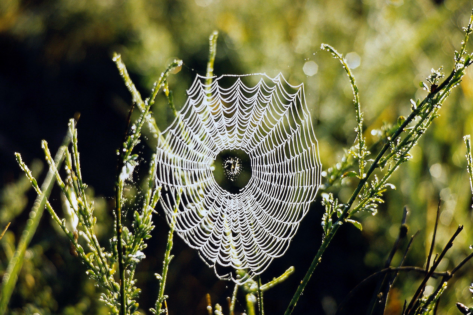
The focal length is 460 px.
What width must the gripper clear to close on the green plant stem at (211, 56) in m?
0.005
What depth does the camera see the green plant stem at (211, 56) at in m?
0.346
